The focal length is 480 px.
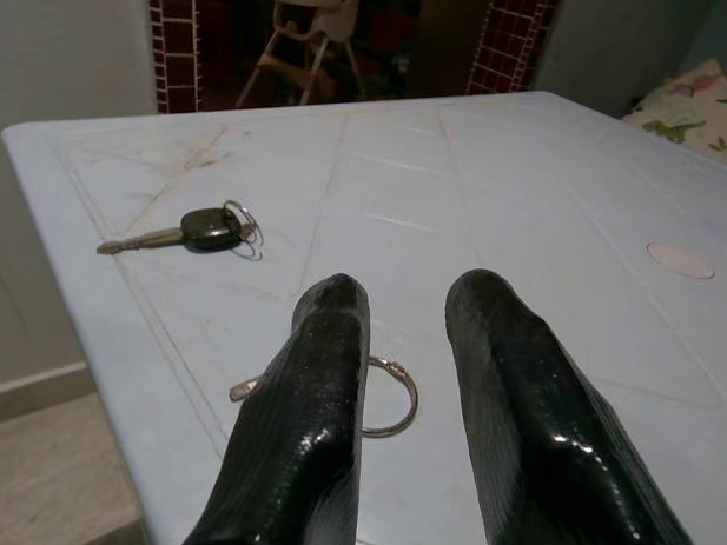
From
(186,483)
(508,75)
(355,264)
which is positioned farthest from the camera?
(508,75)

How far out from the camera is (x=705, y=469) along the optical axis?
210 mm

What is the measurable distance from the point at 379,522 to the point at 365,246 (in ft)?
0.58

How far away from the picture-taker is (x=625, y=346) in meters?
0.27

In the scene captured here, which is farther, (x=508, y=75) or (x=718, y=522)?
(x=508, y=75)

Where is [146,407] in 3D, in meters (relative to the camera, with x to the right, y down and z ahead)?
(-0.085, 0.053, 0.186)

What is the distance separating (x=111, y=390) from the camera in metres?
0.19

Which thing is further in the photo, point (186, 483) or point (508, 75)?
point (508, 75)

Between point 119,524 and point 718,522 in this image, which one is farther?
point 119,524

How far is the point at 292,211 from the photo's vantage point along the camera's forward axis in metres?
0.33

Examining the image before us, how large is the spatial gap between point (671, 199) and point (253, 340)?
1.525 ft

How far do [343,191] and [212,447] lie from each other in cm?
23.3

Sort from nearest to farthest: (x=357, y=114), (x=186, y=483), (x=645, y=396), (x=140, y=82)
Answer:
(x=186, y=483), (x=645, y=396), (x=357, y=114), (x=140, y=82)

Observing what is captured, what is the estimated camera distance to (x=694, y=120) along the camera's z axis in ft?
3.46

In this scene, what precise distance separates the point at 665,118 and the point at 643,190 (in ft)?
2.54

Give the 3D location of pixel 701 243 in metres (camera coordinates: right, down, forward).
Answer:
(0.295, -0.026, 0.410)

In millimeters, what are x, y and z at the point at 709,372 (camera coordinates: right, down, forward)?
(195, 56, 266)

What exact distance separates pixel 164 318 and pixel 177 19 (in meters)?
0.66

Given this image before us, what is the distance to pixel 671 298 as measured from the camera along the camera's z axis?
1.064ft

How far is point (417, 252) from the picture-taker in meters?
0.31

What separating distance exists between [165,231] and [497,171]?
0.32 metres

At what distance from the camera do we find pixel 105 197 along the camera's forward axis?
306mm

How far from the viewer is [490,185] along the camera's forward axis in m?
0.43
